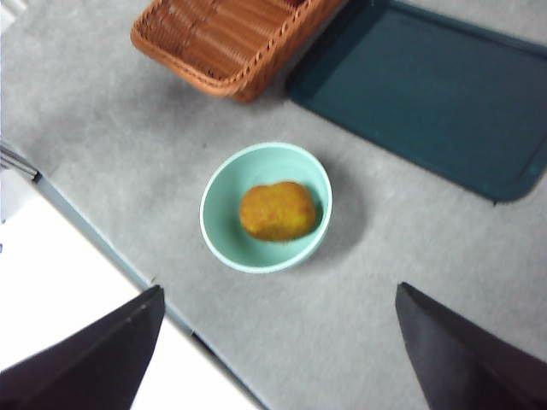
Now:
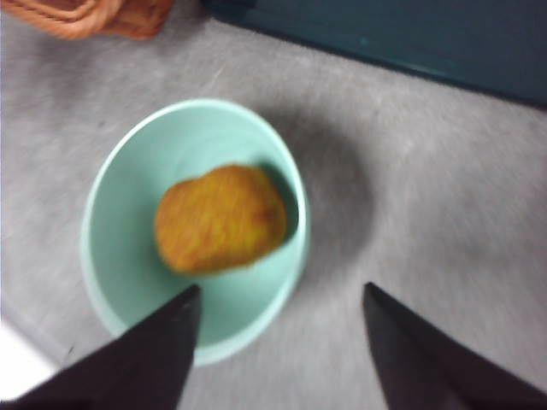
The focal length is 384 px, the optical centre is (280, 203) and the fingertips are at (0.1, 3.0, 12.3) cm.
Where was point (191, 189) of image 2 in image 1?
[266, 189]
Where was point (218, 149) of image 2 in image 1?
[282, 172]
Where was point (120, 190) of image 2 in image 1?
[224, 183]
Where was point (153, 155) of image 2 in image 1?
[245, 169]
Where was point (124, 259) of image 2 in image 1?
[217, 221]
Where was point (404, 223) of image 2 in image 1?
[381, 234]
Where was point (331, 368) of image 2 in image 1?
[323, 306]
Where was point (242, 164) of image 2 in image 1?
[296, 182]
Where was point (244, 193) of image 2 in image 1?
[297, 196]
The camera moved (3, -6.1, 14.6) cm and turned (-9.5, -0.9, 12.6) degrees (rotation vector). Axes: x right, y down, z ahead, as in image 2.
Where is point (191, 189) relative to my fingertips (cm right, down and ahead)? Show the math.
Same point in image 1: (266, 189)
Lens distortion: small
Corrected for the turn = (266, 189) rotated by (9.5, 0.9, -12.6) degrees = (262, 128)
Shift in x = 262 - 191 = 71 px
Pixels from centre = 262 - 280 = -18 px
Depth = (focal length * move right - pixels from centre * move ahead) / shift = (384 * 3 - (-18) * 14.6) / 71 = (1152 - (-262.8)) / 71 = 1414.8 / 71 = 19.9 cm
Right of the camera = (x - centre x) * depth / focal length = (191 - 280) * 19.9 / 384 = -4.6 cm
Down from the camera = (y - centre y) * depth / focal length = (189 - 203) * 19.9 / 384 = -0.7 cm
Offset = (right, down, depth) - fingertips = (-4.6, -0.7, 19.9) - (0.1, 3.0, 12.3) = (-4.7, -3.7, 7.6) cm
Would the fingertips close on that exact spot? no
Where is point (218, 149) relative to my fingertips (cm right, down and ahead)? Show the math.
Same point in image 1: (282, 172)
Lens distortion: small
Corrected for the turn = (282, 172) rotated by (9.5, 0.9, -12.6) degrees = (274, 107)
Shift in x = 274 - 218 = 56 px
Pixels from centre = 274 - 280 = -6 px
Depth = (focal length * move right - pixels from centre * move ahead) / shift = (384 * 3 - (-6) * 14.6) / 56 = (1152 - (-87.6)) / 56 = 1239.6 / 56 = 22.1 cm
Right of the camera = (x - centre x) * depth / focal length = (218 - 280) * 22.1 / 384 = -3.6 cm
Down from the camera = (y - centre y) * depth / focal length = (149 - 203) * 22.1 / 384 = -3.1 cm
Offset = (right, down, depth) - fingertips = (-3.6, -3.1, 22.1) - (0.1, 3.0, 12.3) = (-3.7, -6.1, 9.8) cm
Would the fingertips close on that exact spot? no
